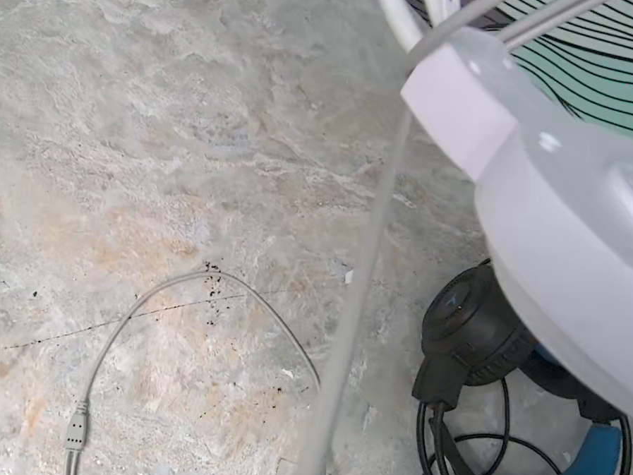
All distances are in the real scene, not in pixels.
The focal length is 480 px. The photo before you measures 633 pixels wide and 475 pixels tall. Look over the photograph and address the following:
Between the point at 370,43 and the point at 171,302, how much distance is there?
39.4 centimetres

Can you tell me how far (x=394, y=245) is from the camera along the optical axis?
0.516 metres

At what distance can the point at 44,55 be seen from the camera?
46.1cm

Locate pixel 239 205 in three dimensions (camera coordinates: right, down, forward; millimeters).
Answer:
(-78, -29, 472)

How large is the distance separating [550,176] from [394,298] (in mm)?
360

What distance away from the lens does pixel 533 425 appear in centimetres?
48.9

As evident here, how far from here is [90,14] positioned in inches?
19.71

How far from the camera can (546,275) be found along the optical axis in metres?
0.134

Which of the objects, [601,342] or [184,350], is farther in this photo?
[184,350]

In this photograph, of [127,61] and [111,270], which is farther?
[127,61]

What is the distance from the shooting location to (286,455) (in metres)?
0.392

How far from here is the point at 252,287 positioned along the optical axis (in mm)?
442

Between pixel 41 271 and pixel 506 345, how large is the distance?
15.16 inches

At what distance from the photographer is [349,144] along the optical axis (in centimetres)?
54.9

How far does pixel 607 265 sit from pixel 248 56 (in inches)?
19.32

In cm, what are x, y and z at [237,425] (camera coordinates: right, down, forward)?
(-6.7, 15.0, 38.7)

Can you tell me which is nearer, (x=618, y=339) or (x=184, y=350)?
(x=618, y=339)

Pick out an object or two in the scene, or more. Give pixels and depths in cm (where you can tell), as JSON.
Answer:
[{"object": "black headphones", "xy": [471, 333], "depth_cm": 40.7}, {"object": "pale cord", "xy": [352, 333]}]
